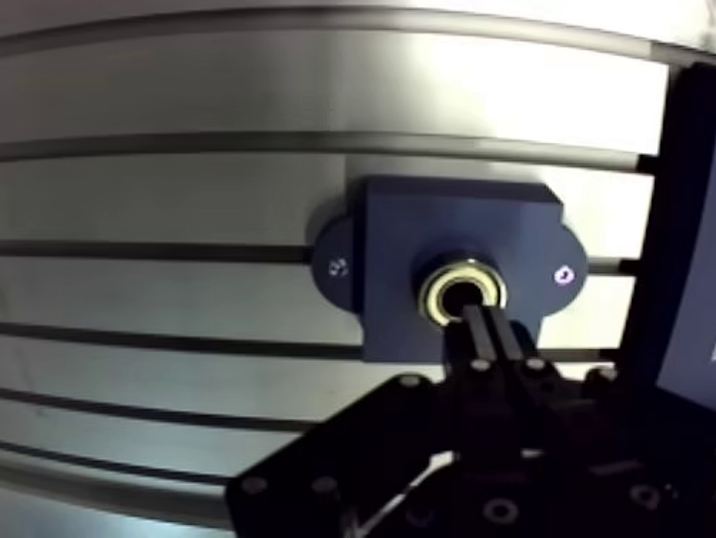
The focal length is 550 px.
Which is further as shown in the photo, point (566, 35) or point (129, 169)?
point (129, 169)

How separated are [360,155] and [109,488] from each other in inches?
10.65

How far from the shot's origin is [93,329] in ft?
0.874

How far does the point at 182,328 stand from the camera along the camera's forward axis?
0.839 ft

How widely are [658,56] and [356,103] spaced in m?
0.131

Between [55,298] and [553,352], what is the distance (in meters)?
0.255

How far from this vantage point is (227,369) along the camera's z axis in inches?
10.48

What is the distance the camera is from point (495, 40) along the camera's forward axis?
193 millimetres

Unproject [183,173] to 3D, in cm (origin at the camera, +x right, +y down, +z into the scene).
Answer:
(-7.4, -4.0, 22.2)

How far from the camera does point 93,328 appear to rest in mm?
258

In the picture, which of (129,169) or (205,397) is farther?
(205,397)

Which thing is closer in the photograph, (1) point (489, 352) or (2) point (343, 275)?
(1) point (489, 352)

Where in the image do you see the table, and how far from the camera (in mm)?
(140, 186), 225 mm

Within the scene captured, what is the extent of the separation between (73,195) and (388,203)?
14.5cm

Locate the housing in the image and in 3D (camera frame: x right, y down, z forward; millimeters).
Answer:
[396, 236], at (14, -12, 204)

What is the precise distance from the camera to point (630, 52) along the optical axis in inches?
7.74

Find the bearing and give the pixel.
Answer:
(459, 291)

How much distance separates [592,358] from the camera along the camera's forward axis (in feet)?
0.849

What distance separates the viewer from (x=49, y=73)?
0.660 feet

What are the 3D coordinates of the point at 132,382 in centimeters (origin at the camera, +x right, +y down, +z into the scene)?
(-12.2, 6.1, 27.3)
